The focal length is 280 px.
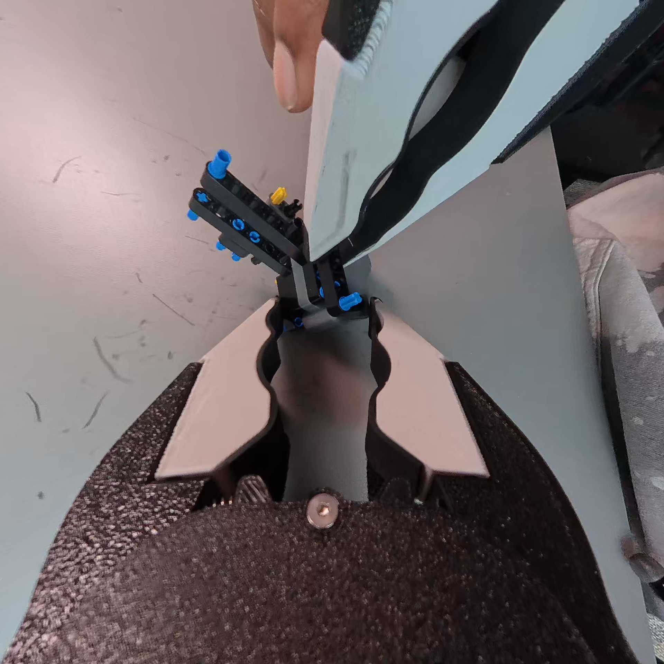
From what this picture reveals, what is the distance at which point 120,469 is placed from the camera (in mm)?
62

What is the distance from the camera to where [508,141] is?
86mm

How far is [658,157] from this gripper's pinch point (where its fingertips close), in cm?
184.6

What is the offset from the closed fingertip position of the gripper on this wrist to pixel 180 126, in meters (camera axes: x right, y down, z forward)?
(-0.092, -0.111, 0.017)

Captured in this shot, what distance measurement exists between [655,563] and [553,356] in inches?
4.45

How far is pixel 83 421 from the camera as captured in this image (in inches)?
4.97

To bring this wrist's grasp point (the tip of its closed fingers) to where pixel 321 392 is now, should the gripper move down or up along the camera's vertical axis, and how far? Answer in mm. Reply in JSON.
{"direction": "down", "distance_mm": 46}

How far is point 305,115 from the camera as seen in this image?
0.611 ft

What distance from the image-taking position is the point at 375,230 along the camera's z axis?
103mm

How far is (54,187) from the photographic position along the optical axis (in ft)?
0.489

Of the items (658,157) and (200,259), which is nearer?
(200,259)

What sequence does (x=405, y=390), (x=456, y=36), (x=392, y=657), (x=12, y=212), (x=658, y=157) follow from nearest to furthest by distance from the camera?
(x=392, y=657), (x=456, y=36), (x=405, y=390), (x=12, y=212), (x=658, y=157)

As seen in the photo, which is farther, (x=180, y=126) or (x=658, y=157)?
(x=658, y=157)

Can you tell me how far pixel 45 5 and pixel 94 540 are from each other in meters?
0.305

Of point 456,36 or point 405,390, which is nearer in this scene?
point 456,36

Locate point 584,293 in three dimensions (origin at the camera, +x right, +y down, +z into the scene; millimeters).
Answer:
(167, -26, 185)

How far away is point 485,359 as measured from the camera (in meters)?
0.165

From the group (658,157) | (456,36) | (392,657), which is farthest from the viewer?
(658,157)

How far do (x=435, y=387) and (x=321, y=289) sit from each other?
61 millimetres

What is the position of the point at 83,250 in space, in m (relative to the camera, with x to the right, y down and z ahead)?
(-0.129, -0.042, 0.144)

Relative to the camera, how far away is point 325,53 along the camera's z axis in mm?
60

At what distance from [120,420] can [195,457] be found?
0.305ft

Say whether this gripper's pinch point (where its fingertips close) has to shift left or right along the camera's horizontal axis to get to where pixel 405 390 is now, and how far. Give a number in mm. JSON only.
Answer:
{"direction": "right", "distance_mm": 22}

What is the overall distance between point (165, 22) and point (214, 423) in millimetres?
269

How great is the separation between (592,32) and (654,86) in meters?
1.898

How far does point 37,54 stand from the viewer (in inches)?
6.53

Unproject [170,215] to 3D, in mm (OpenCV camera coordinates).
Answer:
(-90, -65, 156)
